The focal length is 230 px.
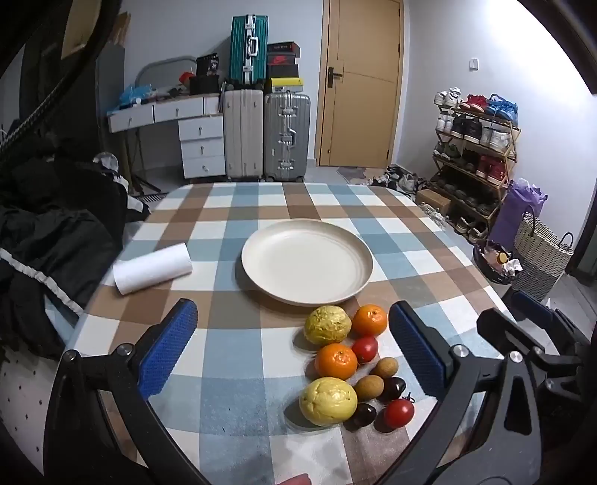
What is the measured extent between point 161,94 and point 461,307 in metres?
2.13

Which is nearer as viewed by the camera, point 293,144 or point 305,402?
point 305,402

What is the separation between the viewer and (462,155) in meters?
1.26

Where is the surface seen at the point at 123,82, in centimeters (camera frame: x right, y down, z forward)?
(-159.9, -144.8, 136.8)

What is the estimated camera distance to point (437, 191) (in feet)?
4.85

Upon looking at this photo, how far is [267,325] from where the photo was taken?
0.832 ft

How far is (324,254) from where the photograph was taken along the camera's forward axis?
1.174ft

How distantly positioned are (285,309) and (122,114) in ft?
6.26

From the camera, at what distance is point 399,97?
2.09 m

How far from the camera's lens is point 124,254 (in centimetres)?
34.5

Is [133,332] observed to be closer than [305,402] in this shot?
No

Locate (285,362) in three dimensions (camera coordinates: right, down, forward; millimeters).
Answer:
(-6, 135, 214)

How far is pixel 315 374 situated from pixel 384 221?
0.34 metres

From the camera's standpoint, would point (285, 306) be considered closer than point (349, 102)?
Yes

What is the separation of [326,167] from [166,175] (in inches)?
63.09

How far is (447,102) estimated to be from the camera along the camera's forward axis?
1.20 metres

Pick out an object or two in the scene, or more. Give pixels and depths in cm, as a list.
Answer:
- paper roll (152, 271): 27.4 cm
- empty plate (306, 261): 34.5 cm
- fruits (346, 366): 18.7 cm

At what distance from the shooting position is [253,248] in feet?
1.11
